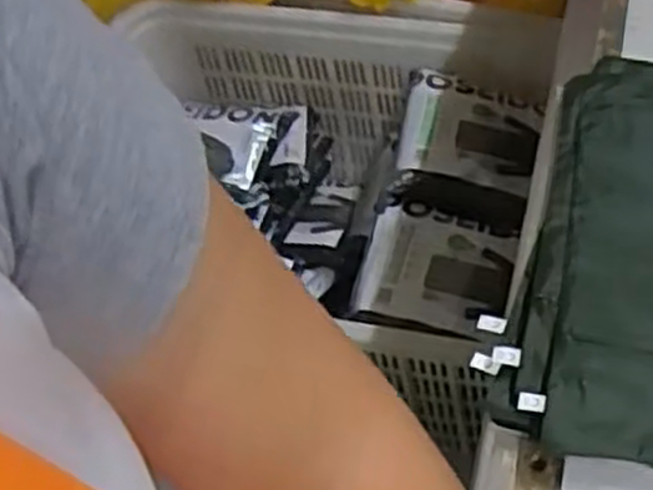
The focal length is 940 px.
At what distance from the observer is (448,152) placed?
1.315 meters

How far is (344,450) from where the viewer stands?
0.321m

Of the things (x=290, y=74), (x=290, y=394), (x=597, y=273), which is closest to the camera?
(x=290, y=394)

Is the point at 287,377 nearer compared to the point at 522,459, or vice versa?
the point at 287,377

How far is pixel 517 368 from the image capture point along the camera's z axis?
1.779 ft

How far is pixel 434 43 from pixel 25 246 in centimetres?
126.1

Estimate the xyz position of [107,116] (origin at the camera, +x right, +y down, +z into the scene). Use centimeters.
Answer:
(-5.2, -3.1, 23.7)

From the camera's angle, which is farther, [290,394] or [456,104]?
[456,104]

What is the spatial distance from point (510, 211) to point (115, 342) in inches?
41.33

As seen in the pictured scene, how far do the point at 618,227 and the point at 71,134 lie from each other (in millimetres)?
449

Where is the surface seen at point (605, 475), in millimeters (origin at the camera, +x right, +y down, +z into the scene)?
(155, 128, 508)

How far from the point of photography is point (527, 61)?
1386 millimetres

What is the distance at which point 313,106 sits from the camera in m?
1.591

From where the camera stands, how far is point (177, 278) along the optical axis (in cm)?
26.4

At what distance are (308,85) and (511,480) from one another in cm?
110.9

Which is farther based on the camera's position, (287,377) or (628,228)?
(628,228)

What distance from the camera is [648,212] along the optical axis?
23.85 inches

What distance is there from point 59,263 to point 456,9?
125.9 cm

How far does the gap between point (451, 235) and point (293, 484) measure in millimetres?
952

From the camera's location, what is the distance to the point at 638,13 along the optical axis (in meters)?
0.862

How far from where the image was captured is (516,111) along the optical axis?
135.1 cm

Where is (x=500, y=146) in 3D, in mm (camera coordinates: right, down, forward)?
(245, -139, 1313)

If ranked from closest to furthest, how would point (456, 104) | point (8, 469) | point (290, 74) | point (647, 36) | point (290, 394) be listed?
1. point (8, 469)
2. point (290, 394)
3. point (647, 36)
4. point (456, 104)
5. point (290, 74)
